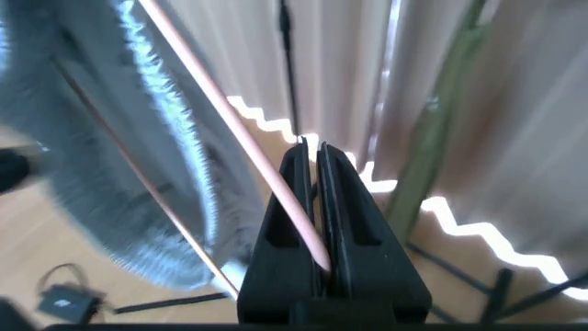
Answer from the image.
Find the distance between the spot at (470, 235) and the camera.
I'd estimate 1.069 m.
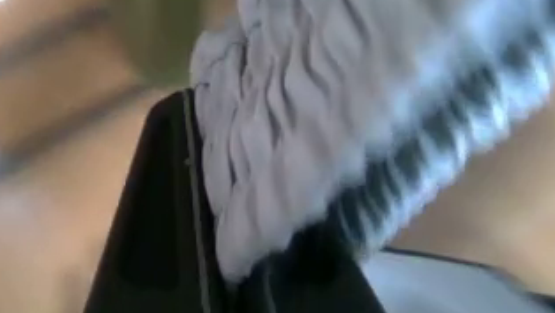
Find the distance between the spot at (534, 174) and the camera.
I'd estimate 0.895 m.
